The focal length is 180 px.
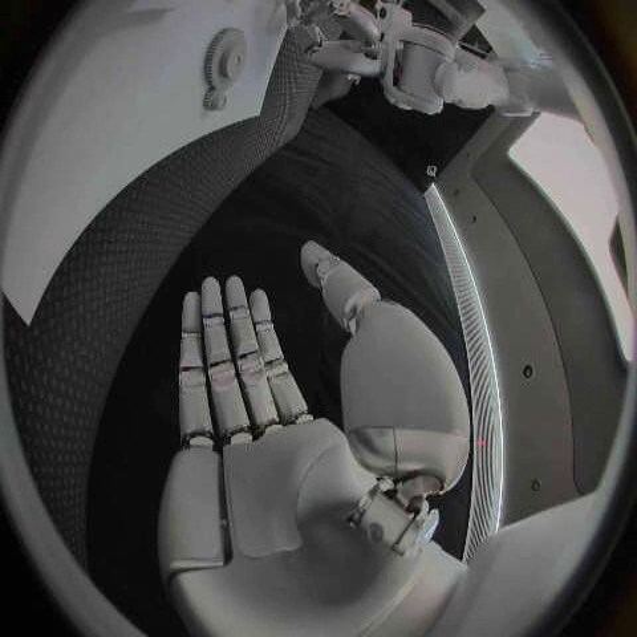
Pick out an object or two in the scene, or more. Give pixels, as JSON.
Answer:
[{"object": "gear", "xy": [222, 60]}]

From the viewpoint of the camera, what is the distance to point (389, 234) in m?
0.989

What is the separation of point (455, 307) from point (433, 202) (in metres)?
1.463

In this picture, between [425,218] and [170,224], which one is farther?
[425,218]

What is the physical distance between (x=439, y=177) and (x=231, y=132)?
9.729 feet

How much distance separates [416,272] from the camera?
1034 millimetres

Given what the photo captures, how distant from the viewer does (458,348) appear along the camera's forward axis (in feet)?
3.503

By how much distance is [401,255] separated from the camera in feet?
3.237

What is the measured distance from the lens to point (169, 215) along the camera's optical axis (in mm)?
158

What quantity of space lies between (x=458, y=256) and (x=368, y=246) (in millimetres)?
1523

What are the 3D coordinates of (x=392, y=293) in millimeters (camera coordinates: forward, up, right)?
(793, 90, 372)

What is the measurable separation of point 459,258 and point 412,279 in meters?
1.178

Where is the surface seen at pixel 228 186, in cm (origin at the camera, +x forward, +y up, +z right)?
(29.0, 20.6, -16.6)

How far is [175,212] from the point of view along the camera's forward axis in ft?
0.552

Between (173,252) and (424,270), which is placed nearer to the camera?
(173,252)

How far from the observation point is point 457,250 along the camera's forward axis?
155.4cm

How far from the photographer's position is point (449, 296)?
1299 mm

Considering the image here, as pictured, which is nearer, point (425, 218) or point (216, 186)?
point (216, 186)
